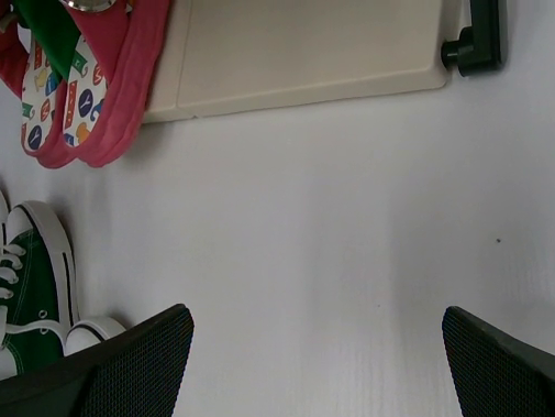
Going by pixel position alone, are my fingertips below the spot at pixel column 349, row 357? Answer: No.
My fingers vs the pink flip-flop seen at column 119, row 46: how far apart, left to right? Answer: Left 169 mm.
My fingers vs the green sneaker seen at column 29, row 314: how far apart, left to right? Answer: Left 295 mm.
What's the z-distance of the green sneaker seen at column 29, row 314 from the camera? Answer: 431 mm.
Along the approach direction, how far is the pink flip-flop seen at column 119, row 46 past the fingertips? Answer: 286 mm.
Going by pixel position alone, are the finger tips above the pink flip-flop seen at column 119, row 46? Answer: No.
